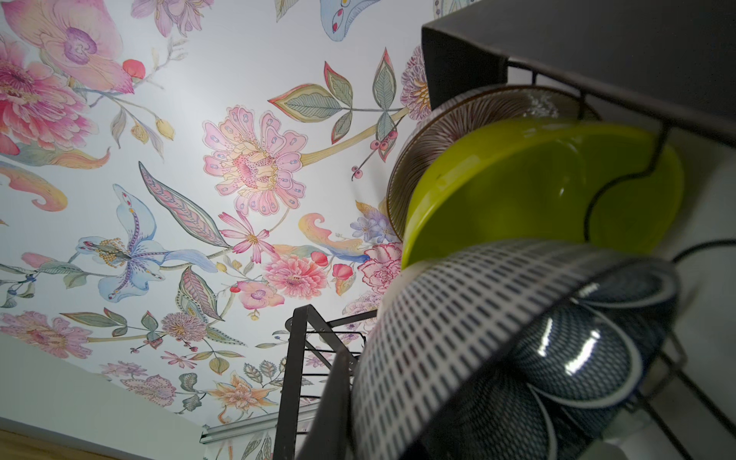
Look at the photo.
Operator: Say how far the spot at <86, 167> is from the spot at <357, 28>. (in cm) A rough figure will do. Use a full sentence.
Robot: A straight line from the spot at <86, 167> to the spot at <357, 28> would be 38 cm long.
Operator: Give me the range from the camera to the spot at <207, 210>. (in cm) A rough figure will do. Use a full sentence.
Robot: From the viewpoint of this photo, the spot at <207, 210> is 39 cm away.
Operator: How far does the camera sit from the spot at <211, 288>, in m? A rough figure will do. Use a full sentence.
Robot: The depth of the spot at <211, 288> is 0.49 m.
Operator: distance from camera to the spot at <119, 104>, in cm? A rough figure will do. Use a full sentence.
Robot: The depth of the spot at <119, 104> is 30 cm.
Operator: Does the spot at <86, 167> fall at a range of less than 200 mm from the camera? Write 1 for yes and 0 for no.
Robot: 0
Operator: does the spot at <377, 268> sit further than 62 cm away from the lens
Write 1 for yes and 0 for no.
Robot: 0
